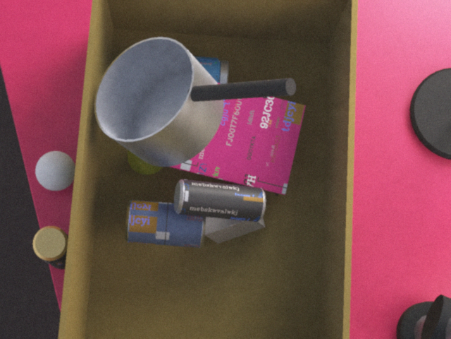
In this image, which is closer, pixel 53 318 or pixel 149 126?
pixel 149 126

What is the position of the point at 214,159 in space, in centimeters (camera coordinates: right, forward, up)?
(-1.7, 131.8, 1.5)

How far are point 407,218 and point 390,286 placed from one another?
0.120 m

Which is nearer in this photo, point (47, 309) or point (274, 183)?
point (274, 183)

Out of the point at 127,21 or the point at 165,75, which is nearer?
the point at 165,75

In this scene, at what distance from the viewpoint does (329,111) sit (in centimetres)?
142.0

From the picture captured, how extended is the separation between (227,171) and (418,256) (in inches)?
14.35

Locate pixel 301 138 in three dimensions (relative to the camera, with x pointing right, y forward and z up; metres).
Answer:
(0.132, 1.439, 0.053)

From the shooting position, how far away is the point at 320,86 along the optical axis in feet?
4.794

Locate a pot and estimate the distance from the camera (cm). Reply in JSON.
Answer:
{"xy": [158, 95], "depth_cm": 130.7}

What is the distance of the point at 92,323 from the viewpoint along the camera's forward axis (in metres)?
1.356

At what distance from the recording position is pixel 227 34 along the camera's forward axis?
146.5 centimetres

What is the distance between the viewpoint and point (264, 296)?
4.519ft

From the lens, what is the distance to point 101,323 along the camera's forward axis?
1.357m

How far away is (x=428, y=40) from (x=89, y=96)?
63.6 centimetres

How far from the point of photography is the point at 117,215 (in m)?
1.397

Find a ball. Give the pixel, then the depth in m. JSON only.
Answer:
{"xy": [55, 170], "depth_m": 1.346}

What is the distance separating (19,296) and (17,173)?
306 millimetres

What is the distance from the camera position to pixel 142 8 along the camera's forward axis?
1.376 meters
